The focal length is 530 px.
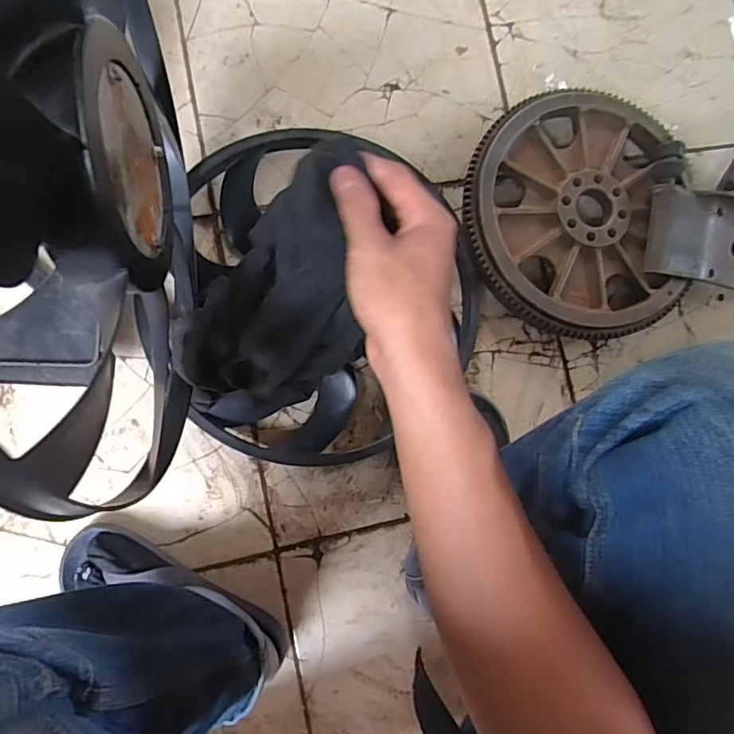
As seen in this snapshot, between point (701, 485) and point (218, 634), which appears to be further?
point (218, 634)

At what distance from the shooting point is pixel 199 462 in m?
0.606

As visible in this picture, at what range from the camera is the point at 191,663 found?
0.387 m

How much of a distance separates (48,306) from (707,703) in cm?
61.2

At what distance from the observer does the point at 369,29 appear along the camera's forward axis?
68.5cm

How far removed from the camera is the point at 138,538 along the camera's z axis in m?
0.570

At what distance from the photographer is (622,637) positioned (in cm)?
26.5

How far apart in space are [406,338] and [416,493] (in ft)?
0.278

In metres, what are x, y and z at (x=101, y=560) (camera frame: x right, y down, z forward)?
(-0.270, 0.197, 0.539)

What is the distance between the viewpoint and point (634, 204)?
2.159 ft

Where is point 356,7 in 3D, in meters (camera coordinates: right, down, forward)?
(-0.014, -0.463, 0.683)

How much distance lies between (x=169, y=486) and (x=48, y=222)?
36.5cm

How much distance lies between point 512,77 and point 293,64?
28.7cm

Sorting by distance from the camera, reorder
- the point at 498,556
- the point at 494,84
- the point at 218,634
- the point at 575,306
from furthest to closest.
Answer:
the point at 494,84, the point at 575,306, the point at 218,634, the point at 498,556

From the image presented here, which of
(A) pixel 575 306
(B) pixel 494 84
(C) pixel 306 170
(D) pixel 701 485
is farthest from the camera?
(B) pixel 494 84

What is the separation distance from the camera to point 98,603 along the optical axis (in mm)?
384

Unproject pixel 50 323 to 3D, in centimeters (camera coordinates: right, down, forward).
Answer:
(-32.5, -4.5, 54.4)

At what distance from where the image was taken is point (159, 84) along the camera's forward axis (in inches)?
21.29

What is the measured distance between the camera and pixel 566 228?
65.2 cm

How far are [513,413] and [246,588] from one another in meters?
0.379

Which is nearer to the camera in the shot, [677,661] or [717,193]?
[677,661]

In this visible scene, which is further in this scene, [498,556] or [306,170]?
[306,170]

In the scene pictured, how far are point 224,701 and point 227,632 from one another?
52mm
